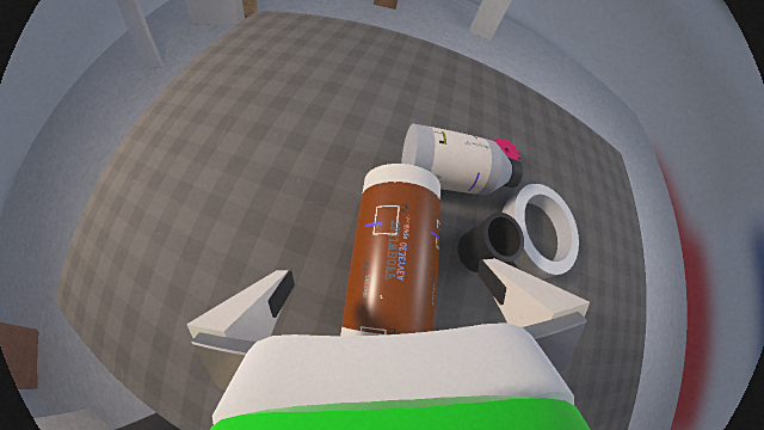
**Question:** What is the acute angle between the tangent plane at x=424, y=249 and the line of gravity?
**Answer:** 66 degrees

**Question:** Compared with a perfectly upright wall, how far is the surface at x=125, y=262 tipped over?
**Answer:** 90 degrees

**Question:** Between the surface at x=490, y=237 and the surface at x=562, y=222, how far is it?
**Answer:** 11 centimeters

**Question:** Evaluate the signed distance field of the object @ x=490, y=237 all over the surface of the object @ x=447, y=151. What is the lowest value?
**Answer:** 3 centimeters

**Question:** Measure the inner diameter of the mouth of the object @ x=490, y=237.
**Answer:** 3 centimeters

